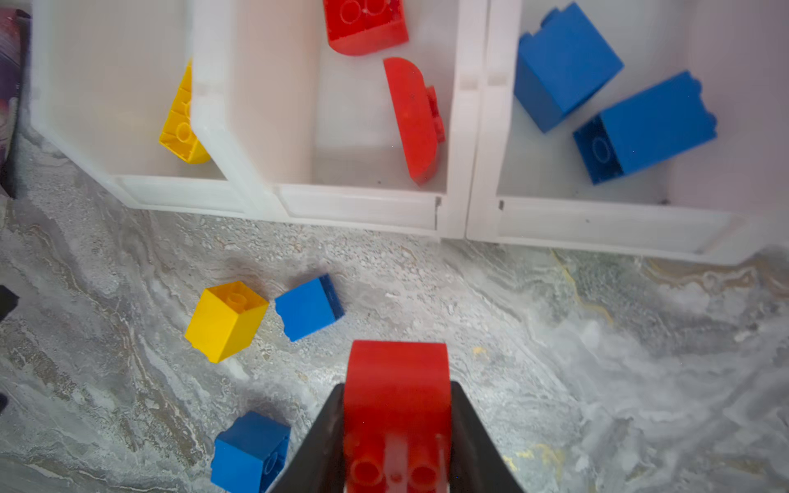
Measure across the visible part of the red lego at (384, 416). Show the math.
Actual span: about 3.1 cm
Edge pixels: (344, 416), (451, 416)
Apparent span = 451 - 344 = 107 px
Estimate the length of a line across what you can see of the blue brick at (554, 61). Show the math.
Actual span: about 3.9 cm
Edge pixels: (533, 35), (586, 100)
Apparent span = sqrt((586 - 533)^2 + (100 - 35)^2) = 84 px
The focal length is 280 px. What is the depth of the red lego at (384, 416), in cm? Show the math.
Distance = focal length * actual span / apparent span = 280 * 3.1 / 107 = 8.1 cm
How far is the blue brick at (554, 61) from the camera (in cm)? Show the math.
Distance = focal length * actual span / apparent span = 280 * 3.9 / 84 = 13.0 cm
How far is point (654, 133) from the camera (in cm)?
12.7
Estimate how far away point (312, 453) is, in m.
0.065
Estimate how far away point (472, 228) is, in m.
0.143
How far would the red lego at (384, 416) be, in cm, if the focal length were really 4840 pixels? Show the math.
Distance = focal length * actual span / apparent span = 4840 * 3.1 / 107 = 140.2 cm
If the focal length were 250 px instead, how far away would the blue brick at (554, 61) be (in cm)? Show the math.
Distance = focal length * actual span / apparent span = 250 * 3.9 / 84 = 11.6 cm
